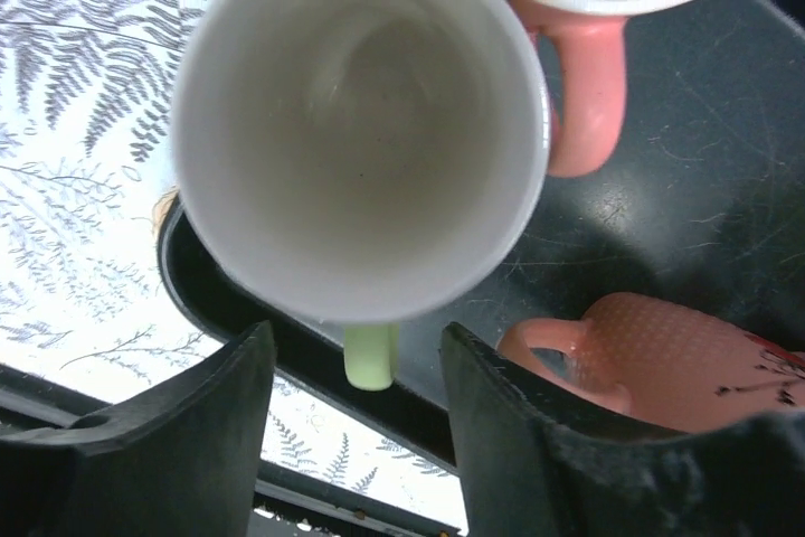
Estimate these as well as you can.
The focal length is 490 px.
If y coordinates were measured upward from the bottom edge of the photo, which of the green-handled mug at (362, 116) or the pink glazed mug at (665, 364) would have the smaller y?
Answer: The pink glazed mug
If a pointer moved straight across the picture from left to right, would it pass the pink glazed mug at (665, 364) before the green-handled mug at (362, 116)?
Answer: No
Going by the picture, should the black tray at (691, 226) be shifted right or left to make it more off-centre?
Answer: Right
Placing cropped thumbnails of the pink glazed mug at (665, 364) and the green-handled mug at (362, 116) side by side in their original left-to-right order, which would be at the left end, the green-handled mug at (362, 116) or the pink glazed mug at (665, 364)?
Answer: The green-handled mug
